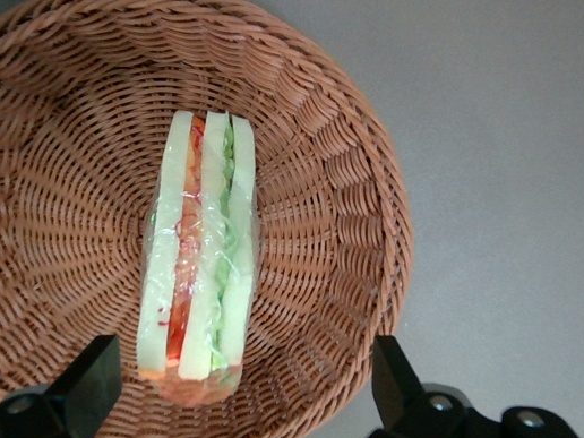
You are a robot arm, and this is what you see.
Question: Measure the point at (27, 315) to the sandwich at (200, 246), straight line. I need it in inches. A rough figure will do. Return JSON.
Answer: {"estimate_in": 7}

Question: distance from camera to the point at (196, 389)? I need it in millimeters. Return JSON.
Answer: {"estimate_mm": 185}

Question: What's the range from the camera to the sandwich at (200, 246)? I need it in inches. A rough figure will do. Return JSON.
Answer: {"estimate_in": 8}

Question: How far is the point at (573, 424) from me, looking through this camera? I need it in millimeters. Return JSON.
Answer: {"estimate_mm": 331}

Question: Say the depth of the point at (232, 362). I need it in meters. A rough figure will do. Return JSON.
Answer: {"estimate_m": 0.19}

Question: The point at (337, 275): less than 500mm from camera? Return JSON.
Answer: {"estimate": true}

